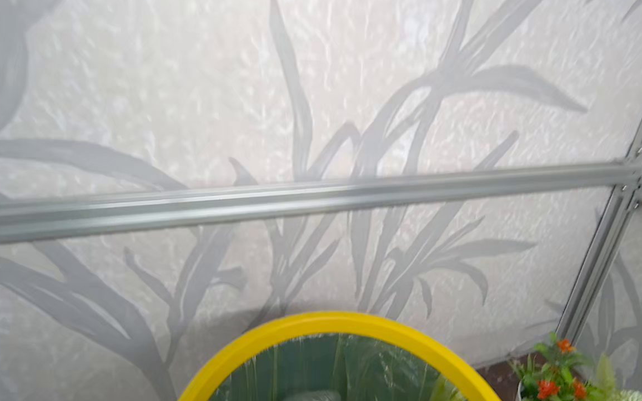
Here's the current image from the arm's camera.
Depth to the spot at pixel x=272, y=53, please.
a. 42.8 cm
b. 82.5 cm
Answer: a
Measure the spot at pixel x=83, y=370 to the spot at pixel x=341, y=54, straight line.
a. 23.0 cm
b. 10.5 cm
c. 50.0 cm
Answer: c
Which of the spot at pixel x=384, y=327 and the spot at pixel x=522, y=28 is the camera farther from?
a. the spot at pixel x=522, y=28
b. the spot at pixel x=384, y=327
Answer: a
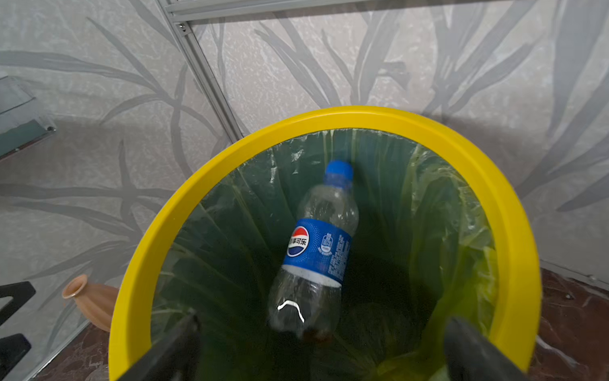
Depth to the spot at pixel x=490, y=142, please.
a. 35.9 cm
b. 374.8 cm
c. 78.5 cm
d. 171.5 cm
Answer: a
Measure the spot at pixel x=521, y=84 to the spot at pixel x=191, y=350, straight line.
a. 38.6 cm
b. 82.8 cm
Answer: a
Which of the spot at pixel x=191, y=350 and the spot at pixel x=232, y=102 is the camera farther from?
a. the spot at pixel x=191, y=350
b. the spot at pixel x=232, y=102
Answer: b
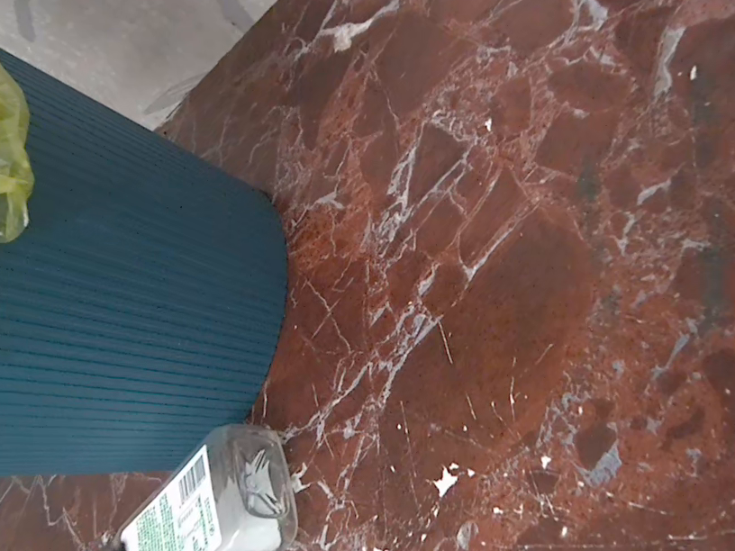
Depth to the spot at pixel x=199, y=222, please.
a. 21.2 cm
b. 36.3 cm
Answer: b
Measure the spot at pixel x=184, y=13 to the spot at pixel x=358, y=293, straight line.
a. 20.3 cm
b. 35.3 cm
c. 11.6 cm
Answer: b
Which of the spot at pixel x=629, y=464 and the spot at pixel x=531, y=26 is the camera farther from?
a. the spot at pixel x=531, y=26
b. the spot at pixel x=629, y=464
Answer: a
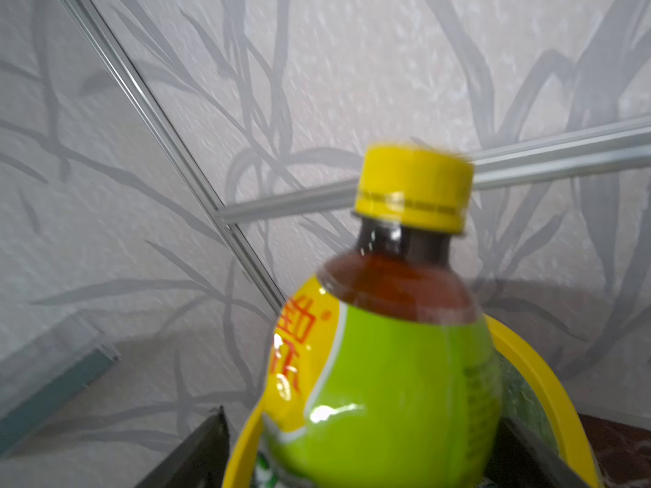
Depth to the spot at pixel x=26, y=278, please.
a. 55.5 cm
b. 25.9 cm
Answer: a
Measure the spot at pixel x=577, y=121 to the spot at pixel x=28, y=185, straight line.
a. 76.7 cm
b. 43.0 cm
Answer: a
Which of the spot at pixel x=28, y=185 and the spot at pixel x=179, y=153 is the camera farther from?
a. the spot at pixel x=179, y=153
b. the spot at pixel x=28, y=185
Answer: a
